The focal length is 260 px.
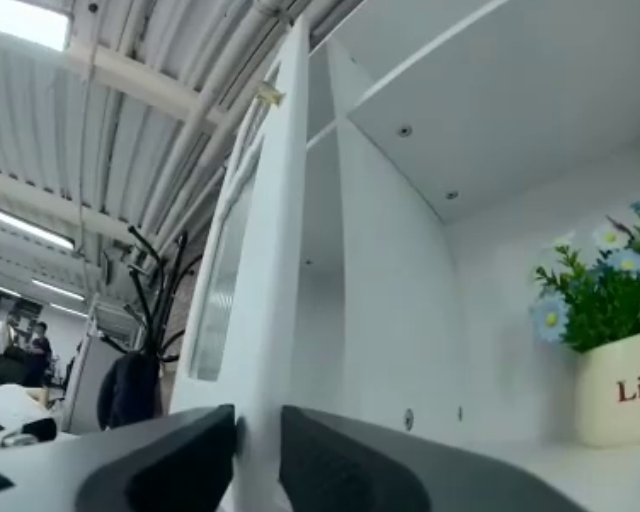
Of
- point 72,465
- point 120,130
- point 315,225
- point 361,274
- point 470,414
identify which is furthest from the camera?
point 120,130

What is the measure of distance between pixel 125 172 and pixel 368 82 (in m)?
2.432

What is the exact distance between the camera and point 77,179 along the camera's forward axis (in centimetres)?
185.3

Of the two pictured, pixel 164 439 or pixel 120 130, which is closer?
pixel 164 439

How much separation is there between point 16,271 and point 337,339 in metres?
6.131

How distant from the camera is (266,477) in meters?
0.089

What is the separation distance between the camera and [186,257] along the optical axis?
203.3cm

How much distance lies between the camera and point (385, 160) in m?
0.291

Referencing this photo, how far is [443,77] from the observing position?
0.716 ft

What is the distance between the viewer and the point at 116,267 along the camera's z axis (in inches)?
116.81

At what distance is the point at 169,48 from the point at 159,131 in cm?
66.2

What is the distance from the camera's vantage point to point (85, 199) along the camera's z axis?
2143mm

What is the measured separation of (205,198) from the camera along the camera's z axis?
5.540ft

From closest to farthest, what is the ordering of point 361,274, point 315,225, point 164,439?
1. point 164,439
2. point 361,274
3. point 315,225

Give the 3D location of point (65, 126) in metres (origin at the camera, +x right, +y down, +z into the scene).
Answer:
(-1.989, -1.154, 1.352)

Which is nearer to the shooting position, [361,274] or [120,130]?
[361,274]

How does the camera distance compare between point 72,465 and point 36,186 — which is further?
point 36,186

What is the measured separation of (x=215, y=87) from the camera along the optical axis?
1.026m

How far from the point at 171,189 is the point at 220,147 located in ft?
2.099

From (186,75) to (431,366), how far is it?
1.851 m

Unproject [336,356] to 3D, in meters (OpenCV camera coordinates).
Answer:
(0.034, 0.180, 0.451)

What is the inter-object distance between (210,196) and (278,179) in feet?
5.744

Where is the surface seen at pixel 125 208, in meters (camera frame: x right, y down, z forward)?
(-2.135, -0.589, 2.330)
